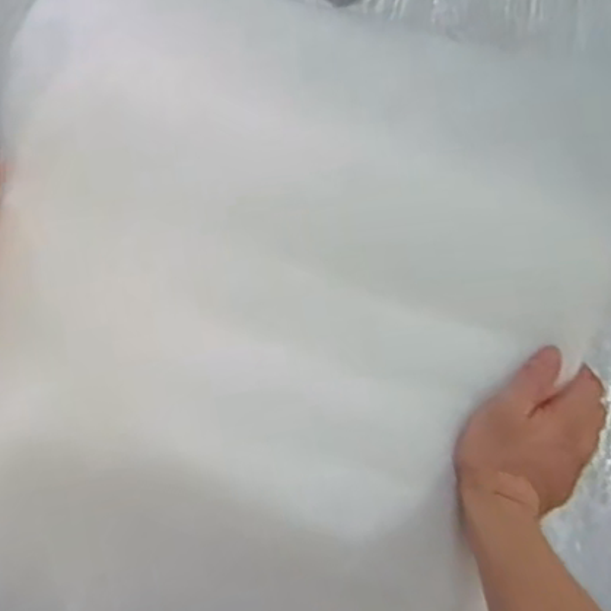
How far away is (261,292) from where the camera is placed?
0.586 metres

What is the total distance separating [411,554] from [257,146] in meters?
0.319

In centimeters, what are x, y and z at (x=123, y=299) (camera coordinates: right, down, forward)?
(-12.7, -0.5, 57.7)

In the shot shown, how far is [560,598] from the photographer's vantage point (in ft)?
1.784

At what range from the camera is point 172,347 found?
0.586 m

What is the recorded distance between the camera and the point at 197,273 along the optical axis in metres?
0.577

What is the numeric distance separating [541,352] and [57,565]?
379mm

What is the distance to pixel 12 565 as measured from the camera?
0.571 m

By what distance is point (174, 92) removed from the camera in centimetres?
55.1

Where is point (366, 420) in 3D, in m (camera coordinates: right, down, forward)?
(0.044, 0.080, 0.624)

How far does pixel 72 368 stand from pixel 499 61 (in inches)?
16.43

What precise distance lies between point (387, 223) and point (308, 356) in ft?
0.364

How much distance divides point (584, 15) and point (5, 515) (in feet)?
1.977

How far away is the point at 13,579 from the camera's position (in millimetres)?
571

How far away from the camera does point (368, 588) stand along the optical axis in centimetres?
63.5

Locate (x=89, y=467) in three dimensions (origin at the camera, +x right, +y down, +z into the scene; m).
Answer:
(-0.148, 0.108, 0.586)

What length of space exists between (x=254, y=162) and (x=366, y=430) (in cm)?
21.1

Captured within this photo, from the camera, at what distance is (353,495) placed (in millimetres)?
629
